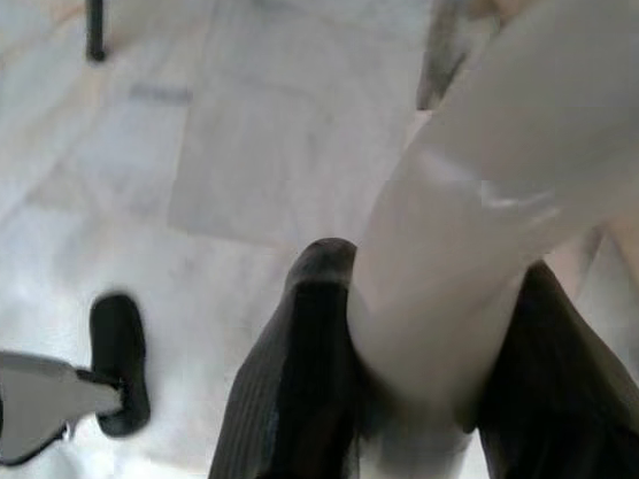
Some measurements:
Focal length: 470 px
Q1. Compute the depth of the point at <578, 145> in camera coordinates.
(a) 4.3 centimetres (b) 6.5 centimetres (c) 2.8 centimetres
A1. (b) 6.5 centimetres

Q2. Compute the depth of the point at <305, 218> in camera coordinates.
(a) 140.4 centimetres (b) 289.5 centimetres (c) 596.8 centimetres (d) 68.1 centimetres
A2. (d) 68.1 centimetres

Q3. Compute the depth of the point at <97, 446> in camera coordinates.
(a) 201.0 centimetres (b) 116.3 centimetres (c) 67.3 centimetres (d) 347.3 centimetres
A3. (c) 67.3 centimetres

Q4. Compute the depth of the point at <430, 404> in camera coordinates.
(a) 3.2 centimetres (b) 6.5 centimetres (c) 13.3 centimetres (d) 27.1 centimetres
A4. (b) 6.5 centimetres

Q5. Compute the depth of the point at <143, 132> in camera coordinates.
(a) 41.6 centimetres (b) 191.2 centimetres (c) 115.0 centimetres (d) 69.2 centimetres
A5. (d) 69.2 centimetres

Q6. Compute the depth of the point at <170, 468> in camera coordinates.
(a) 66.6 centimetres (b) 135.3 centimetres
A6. (a) 66.6 centimetres

